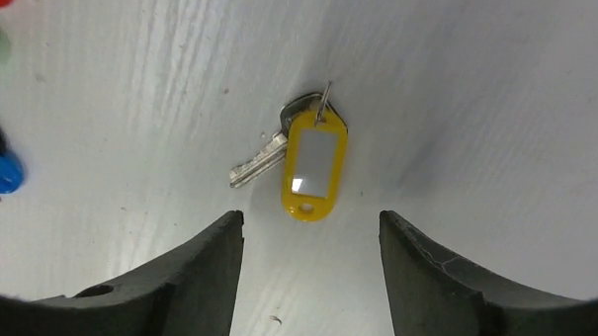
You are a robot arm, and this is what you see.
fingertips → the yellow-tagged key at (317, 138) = 3 centimeters
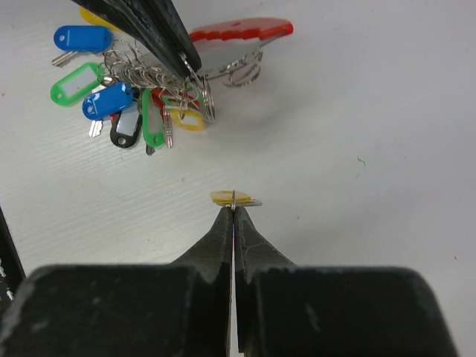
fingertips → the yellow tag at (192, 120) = 12 centimeters
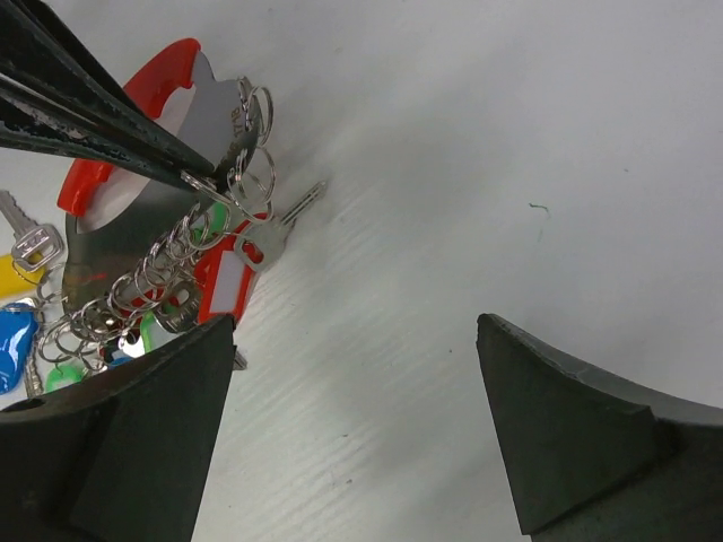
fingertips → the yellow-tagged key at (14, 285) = 19 centimeters
